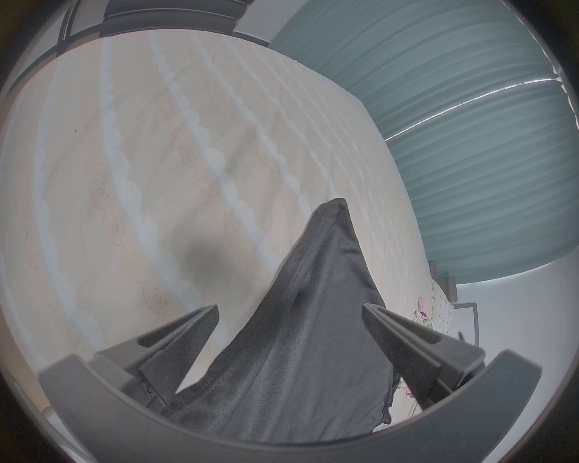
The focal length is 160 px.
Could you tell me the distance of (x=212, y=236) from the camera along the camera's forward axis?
0.387ft

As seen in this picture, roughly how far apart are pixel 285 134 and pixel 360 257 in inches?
8.59

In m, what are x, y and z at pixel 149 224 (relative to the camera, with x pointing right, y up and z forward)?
(-0.099, 0.005, 0.088)

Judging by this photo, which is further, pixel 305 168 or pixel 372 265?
pixel 372 265

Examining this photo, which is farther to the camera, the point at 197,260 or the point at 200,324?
the point at 197,260

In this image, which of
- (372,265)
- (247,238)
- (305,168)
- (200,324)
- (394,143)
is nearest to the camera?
(200,324)

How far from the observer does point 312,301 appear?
16.2 cm

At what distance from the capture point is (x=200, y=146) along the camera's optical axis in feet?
0.399

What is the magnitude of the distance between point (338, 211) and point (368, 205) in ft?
0.569

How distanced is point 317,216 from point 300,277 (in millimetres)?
79

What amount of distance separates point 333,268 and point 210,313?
0.521 ft

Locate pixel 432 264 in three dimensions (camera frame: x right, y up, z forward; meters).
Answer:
(1.551, -0.353, 1.304)

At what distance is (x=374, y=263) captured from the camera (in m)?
0.289

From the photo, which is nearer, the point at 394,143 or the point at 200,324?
the point at 200,324

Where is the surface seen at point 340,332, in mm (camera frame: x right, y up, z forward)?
(69, -137, 183)

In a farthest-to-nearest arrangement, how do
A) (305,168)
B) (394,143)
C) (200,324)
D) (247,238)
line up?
(394,143)
(305,168)
(247,238)
(200,324)

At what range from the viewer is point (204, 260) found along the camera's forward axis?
0.110 metres

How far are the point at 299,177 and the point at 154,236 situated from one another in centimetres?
16.9

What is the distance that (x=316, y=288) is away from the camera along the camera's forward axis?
16.9 centimetres

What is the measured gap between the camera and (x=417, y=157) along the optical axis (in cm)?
100.4

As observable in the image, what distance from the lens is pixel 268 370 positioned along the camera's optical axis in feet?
0.378

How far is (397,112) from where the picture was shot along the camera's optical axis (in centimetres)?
91.2

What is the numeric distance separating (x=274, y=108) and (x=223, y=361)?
12.33 inches
